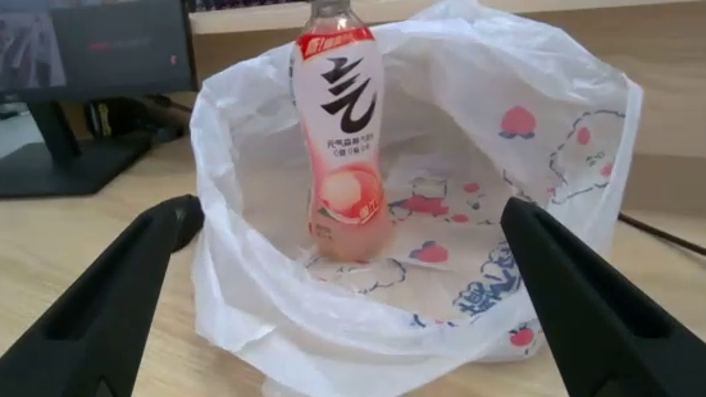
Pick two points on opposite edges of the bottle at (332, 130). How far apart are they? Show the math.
Physical size ≈ 5.4 cm
Edge pixels: (303, 132), (379, 127)
Size in the image = √((379 - 303)² + (132 - 127)²) = 76 px
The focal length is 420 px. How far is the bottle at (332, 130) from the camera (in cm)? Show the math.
Distance from the camera = focal length · physical size / size in the image = 420 · 5.4 / 76 = 29.8 cm
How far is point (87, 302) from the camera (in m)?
0.08
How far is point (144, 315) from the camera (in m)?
0.10
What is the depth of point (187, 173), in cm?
53.6
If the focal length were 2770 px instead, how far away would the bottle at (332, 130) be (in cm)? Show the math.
Distance from the camera = focal length · physical size / size in the image = 2770 · 5.4 / 76 = 196.8 cm
